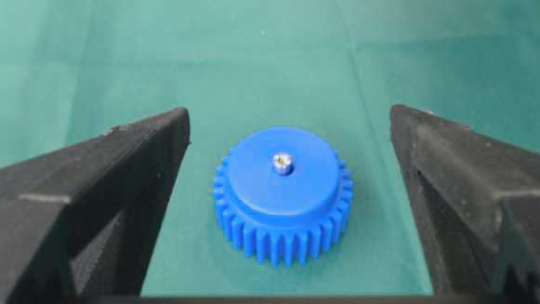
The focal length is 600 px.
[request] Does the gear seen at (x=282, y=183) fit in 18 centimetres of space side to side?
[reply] yes
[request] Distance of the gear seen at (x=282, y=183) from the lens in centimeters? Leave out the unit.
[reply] 36.7
